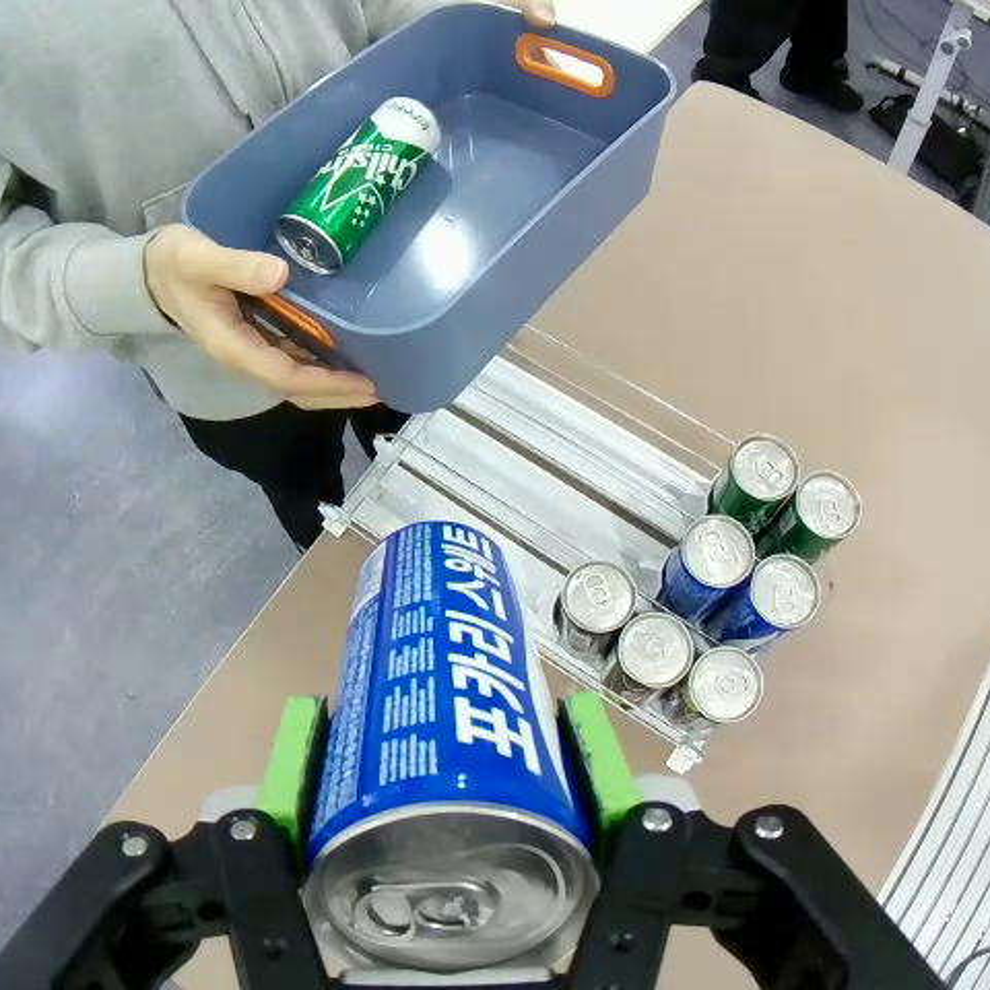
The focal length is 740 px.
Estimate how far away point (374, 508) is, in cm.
66.6
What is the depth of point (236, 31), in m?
0.41
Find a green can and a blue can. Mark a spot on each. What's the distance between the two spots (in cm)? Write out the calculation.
Green can: at (749, 489), depth ≈ 49.7 cm
Blue can: at (714, 557), depth ≈ 48.0 cm
Difference in the image plane ≈ 5.7 cm
Depth difference = 49.7 - 48.0 = 1.7 cm
Total distance = √(difference in the image plane² + depth difference²) = √(5.7² + 1.7²) = 5.9 cm
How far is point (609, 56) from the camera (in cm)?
43.3
